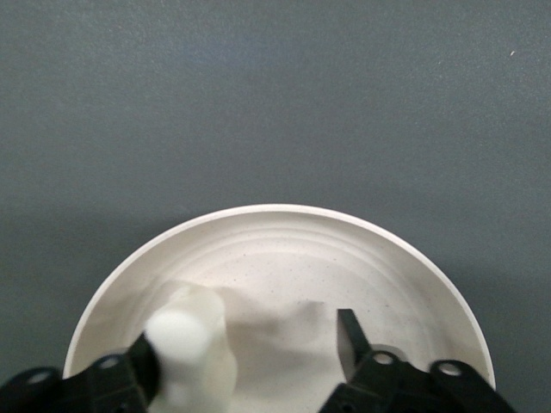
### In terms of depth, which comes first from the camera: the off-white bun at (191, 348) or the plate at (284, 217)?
the off-white bun

